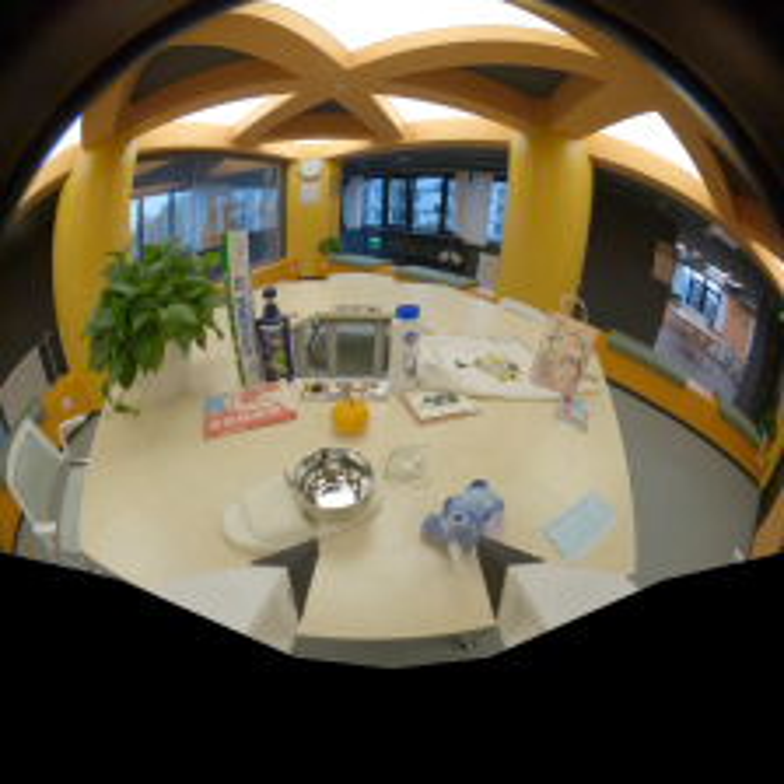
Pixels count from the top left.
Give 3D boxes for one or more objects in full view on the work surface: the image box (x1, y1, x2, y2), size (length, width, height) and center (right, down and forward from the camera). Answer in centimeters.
blue plush toy: [424, 480, 504, 553]; [9.9, 7.8, 7.8]; [10.5, 18.1, 38.8] cm

